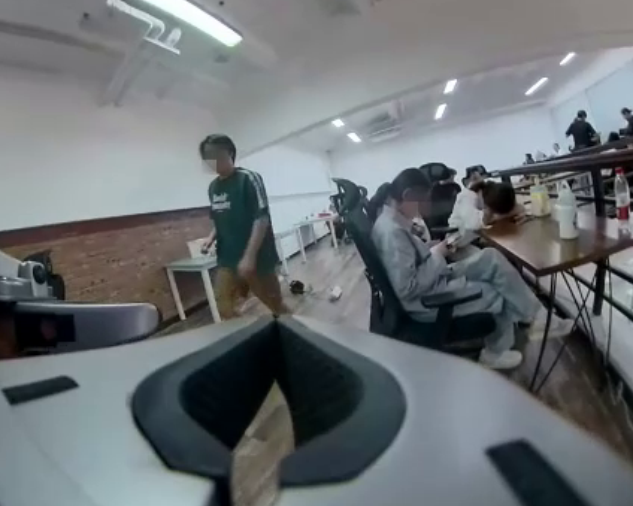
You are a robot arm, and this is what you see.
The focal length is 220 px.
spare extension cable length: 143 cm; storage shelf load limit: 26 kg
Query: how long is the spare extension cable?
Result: 143 cm
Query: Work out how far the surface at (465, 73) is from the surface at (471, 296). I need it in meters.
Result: 2.52
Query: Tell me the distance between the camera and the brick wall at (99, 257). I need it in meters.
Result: 1.62
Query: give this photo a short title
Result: people in a shared workspace
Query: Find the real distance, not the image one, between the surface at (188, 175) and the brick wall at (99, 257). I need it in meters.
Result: 1.55
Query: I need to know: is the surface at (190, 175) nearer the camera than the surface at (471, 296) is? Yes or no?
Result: No.
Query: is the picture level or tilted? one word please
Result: tilted
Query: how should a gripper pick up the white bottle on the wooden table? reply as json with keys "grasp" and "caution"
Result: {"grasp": "close gently around the sides of the body and keep it upright", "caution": "don't squeeze hard or knock the other bottles nearby"}
